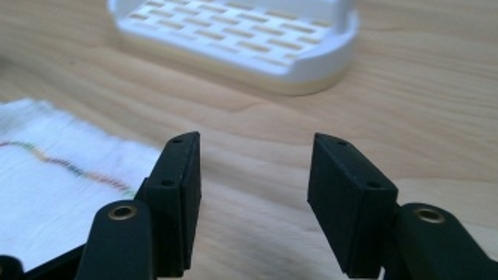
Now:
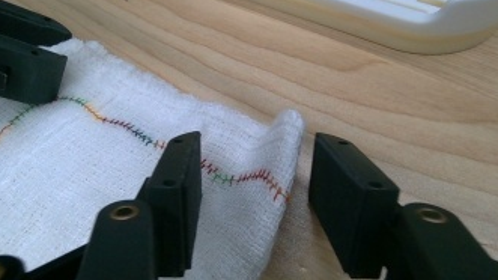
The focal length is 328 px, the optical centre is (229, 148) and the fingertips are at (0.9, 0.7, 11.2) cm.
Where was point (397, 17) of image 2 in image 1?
[266, 70]
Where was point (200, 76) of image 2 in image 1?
[127, 121]
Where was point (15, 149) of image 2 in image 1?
out of view
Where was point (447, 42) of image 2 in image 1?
[305, 87]
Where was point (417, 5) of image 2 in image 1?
[283, 60]
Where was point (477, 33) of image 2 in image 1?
[327, 79]
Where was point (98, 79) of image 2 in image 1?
[44, 127]
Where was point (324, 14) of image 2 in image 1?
[220, 69]
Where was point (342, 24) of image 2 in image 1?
[234, 76]
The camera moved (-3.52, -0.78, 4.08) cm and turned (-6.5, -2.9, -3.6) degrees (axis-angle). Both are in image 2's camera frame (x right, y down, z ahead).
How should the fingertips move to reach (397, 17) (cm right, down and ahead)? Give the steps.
Same point in image 1: (266, 70)
Lens distortion: small
Corrected for the turn = (266, 70) rotated by (6.5, 2.9, 3.6) degrees = (291, 32)
Parallax in x = 291 - 397 = -106 px
Pixels from centre = 291 - 229 = 62 px
Depth = (focal length · move right - pixels from centre · move ahead) / parallax = (328 · (-3.52) - 62 · 4.08) / (-106) = (-1154.56 - 252.96) / (-106) = -1407.52 / (-106) = 13.3 cm
Right of the camera = (x - centre x) · depth / focal length = (397 - 229) · 13.3 / 328 = 6.8 cm
Down from the camera = (y - centre y) · depth / focal length = (17 - 148) · 13.3 / 328 = -5.3 cm
From the fingertips = (right, down, depth) - fingertips = (6.8, -5.3, 13.3) - (0.9, 0.7, 11.2) = (5.9, -6.0, 2.1) cm
Would the fingertips close on that exact spot? no
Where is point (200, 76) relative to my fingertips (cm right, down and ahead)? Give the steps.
Same point in image 1: (127, 121)
Lens distortion: small
Corrected for the turn = (127, 121) rotated by (6.5, 2.9, 3.6) degrees = (146, 78)
Parallax in x = 146 - 200 = -54 px
Pixels from centre = 146 - 229 = -83 px
Depth = (focal length · move right - pixels from centre · move ahead) / parallax = (328 · (-3.52) - (-83) · 4.08) / (-54) = (-1154.56 - (-338.64)) / (-54) = -815.92 / (-54) = 15.1 cm
Right of the camera = (x - centre x) · depth / focal length = (200 - 229) · 15.1 / 328 = -1.3 cm
Down from the camera = (y - centre y) · depth / focal length = (76 - 148) · 15.1 / 328 = -3.3 cm
From the fingertips = (right, down, depth) - fingertips = (-1.3, -3.3, 15.1) - (0.9, 0.7, 11.2) = (-2.2, -4.0, 3.9) cm
Would the fingertips close on that exact spot? no
